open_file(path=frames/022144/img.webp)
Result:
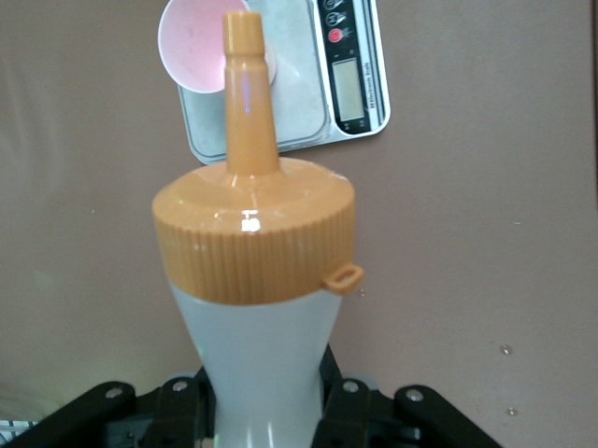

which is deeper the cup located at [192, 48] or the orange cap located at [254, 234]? The cup.
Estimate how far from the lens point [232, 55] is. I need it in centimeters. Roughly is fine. 7 cm.
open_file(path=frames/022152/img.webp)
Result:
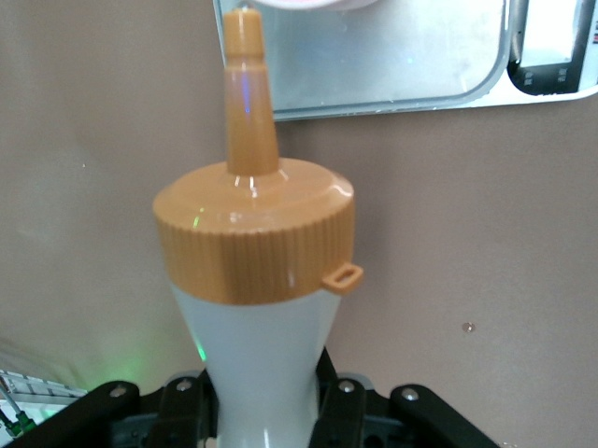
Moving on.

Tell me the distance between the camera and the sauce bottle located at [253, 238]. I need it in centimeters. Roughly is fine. 9 cm.
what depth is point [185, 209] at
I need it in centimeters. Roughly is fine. 9 cm.
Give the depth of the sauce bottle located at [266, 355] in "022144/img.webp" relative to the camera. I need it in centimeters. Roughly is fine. 8 cm.
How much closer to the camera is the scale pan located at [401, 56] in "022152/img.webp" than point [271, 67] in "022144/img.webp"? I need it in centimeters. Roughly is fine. 15 cm.
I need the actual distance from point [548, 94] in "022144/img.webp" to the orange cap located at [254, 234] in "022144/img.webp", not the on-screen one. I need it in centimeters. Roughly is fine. 36 cm.
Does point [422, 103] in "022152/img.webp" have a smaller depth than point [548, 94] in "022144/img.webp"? Yes.
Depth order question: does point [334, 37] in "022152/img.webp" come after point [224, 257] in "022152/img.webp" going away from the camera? Yes.
